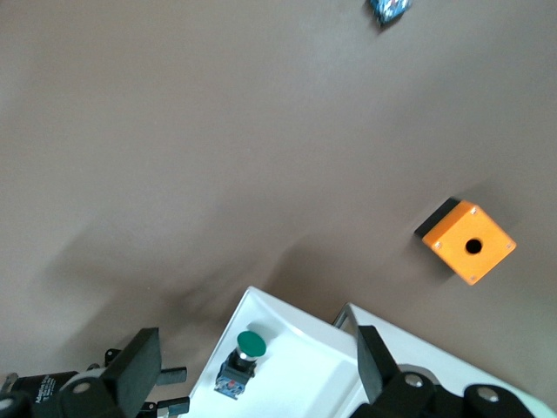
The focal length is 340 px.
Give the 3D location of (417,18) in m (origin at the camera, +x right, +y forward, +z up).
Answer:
(0.168, 0.411, 0.236)

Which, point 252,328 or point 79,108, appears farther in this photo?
point 79,108

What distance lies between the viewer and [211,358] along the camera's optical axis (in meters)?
0.419

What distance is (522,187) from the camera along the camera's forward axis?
455mm

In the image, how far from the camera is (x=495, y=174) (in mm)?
452

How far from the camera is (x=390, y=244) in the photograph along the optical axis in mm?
477

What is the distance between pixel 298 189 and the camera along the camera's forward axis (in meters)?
0.464

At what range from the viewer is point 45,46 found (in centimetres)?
43.1

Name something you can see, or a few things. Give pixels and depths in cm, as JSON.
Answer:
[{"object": "drawer", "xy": [305, 383], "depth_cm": 43.2}, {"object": "button", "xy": [245, 351], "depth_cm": 39.1}]

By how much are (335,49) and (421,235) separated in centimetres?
27.4

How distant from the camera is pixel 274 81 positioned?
43.3cm

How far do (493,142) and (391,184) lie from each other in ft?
0.471

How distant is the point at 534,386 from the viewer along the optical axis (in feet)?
1.721

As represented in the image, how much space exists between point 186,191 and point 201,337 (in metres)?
0.230

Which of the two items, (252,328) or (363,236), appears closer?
(252,328)

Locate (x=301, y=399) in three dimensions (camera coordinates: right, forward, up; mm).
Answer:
(27, 439, -248)

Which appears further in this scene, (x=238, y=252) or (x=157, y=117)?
(x=238, y=252)

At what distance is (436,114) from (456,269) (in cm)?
20.0
